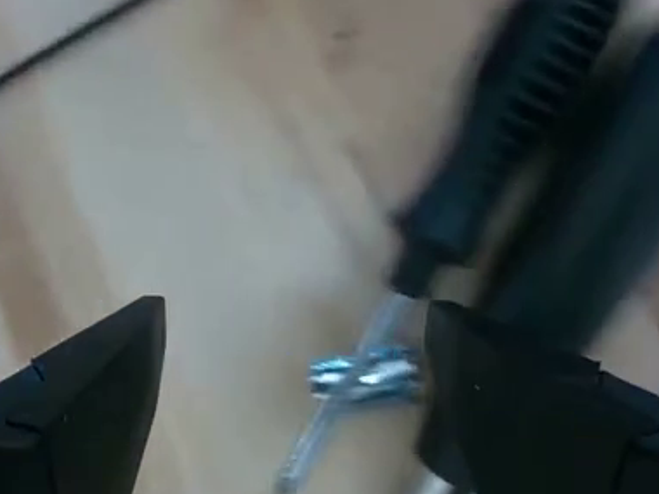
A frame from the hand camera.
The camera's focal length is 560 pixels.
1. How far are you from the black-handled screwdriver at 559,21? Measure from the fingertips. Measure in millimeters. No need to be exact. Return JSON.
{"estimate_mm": 90}
